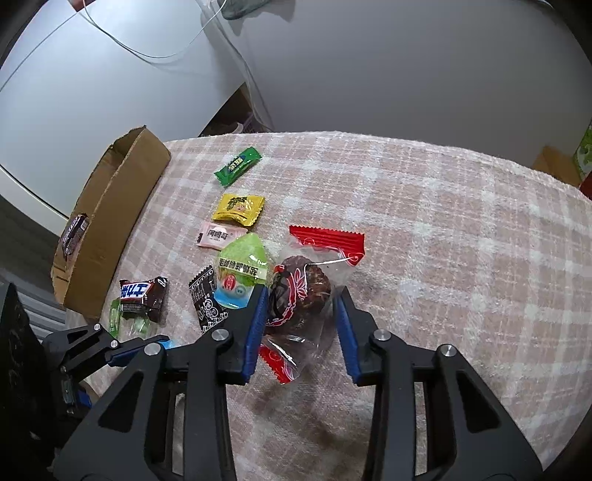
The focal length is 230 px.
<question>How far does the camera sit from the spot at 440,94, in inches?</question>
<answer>~16.0 in</answer>
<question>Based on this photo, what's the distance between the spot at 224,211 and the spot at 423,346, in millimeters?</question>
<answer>~172 mm</answer>
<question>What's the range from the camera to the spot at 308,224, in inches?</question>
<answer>~6.2 in</answer>
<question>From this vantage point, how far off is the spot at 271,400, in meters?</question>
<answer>~0.114 m</answer>
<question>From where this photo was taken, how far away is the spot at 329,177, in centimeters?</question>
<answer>~17.0 cm</answer>
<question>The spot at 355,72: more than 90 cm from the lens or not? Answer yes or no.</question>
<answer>No</answer>
